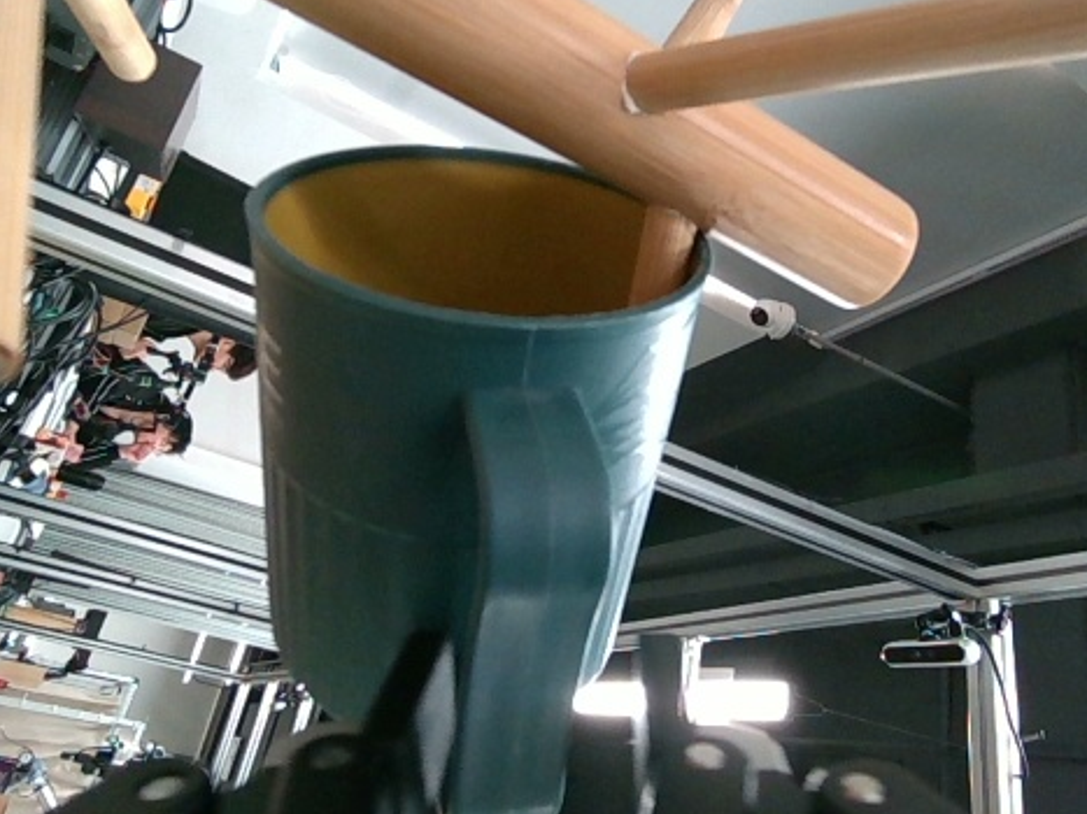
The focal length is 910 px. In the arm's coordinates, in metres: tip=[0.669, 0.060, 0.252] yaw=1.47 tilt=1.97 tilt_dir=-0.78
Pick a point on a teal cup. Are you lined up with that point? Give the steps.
Teal cup: pixel (471, 387)
Where the gripper would land if lowered vertically: (337, 635)
Offset right in the picture ≈ 0.056 m
Offset up in the picture ≈ -0.013 m (measured in the arm's xy plane; from this camera angle, the point appears above the landing spot)
Picture right, in the arm's axes = (cos(yaw), sin(yaw)) = (cos(1.47), sin(1.47)) = (0.101, 0.995)
Picture up, in the arm's axes = (-sin(yaw), cos(yaw)) = (-0.995, 0.101)
Move = offset right * picture right + offset up * picture up = 0.056 * (0.101, 0.995) + (-0.013) * (-0.995, 0.101) = (0.019, 0.054) m
Goal = tip + move = (0.669, 0.060) + (0.019, 0.054) = (0.688, 0.114) m
Length of the move = sqrt(0.019^2 + 0.054^2) = 0.057 m
Lined up (within 0.02 m)? 0.057 >= 0.02, so no
